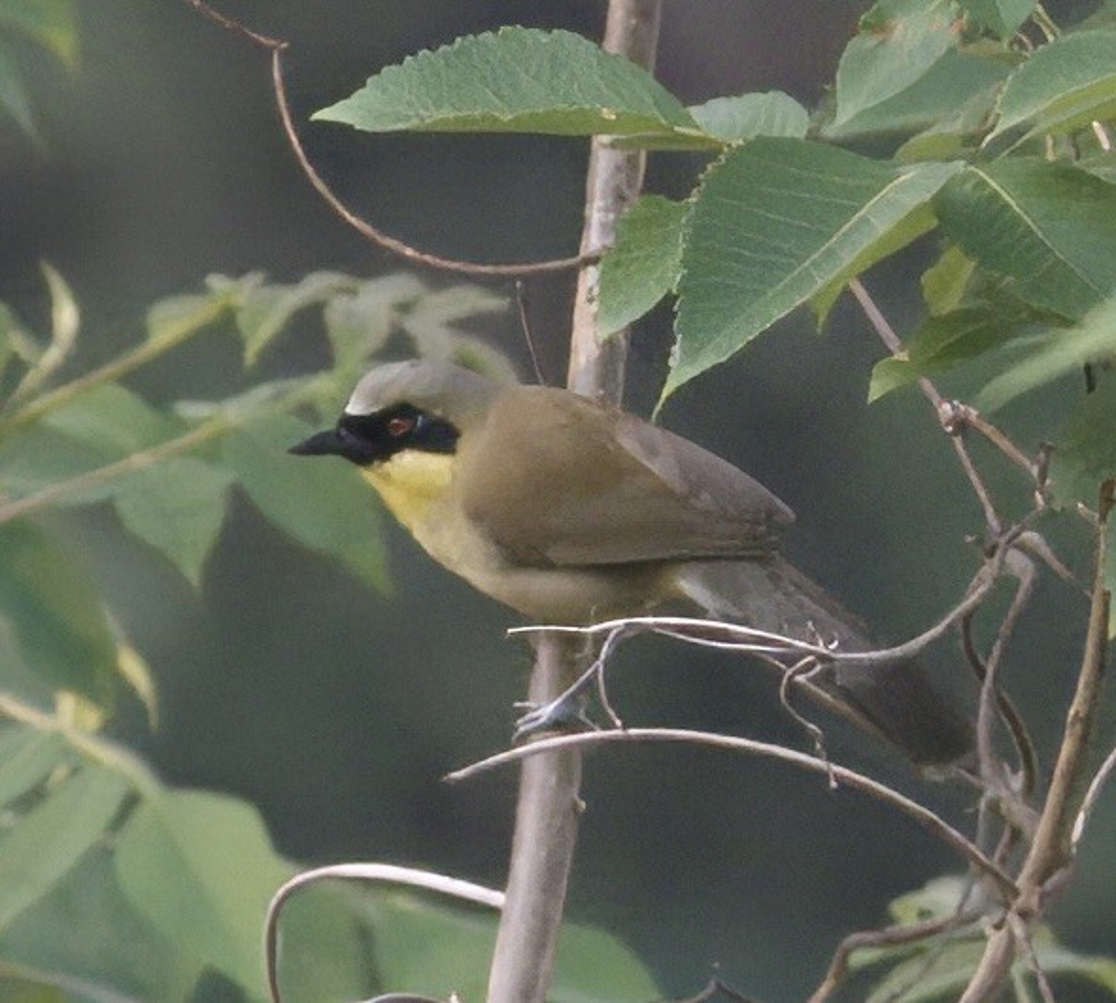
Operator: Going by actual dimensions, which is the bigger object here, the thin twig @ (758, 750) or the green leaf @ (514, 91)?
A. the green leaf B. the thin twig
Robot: B.
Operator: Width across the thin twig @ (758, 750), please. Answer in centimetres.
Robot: 0.4 centimetres
